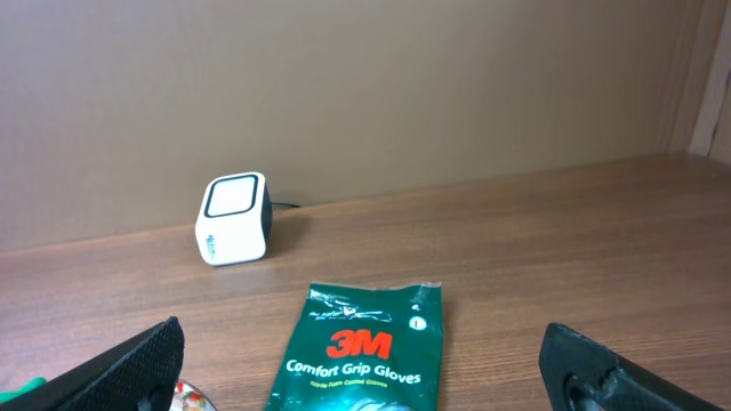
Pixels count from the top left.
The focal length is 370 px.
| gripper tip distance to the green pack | 0.222 metres. |
